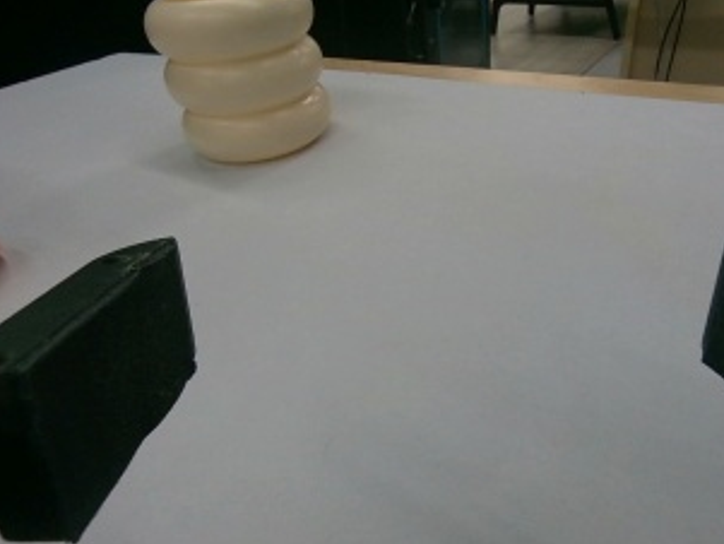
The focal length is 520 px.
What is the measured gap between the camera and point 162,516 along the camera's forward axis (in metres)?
0.158

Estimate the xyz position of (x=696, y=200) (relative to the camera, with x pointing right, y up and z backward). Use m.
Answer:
(0.166, 0.035, -0.244)

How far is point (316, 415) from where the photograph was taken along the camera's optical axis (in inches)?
7.02

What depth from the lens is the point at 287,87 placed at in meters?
0.331

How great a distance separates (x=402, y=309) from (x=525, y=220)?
0.086 meters

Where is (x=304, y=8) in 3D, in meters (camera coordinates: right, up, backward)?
(-0.035, 0.163, -0.324)

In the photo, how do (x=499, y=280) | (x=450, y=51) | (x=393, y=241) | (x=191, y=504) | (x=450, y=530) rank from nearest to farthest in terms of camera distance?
(x=450, y=530)
(x=191, y=504)
(x=499, y=280)
(x=393, y=241)
(x=450, y=51)

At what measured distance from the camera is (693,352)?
0.170 metres

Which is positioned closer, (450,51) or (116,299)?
(116,299)

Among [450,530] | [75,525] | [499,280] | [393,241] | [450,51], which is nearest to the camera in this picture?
[75,525]

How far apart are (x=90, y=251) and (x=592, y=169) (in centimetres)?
28.0

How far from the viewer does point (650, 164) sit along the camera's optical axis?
28.0cm

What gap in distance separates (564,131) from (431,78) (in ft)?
0.687

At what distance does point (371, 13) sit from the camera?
149.3cm

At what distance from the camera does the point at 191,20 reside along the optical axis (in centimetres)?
30.3

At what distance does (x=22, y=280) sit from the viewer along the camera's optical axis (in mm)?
279

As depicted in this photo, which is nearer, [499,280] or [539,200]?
[499,280]

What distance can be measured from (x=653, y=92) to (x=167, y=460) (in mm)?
431

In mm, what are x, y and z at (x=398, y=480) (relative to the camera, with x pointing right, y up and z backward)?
(11, -61, -154)

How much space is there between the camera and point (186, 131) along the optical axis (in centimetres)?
36.0

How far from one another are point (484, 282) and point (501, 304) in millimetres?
16

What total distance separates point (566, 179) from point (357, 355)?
16.5 cm
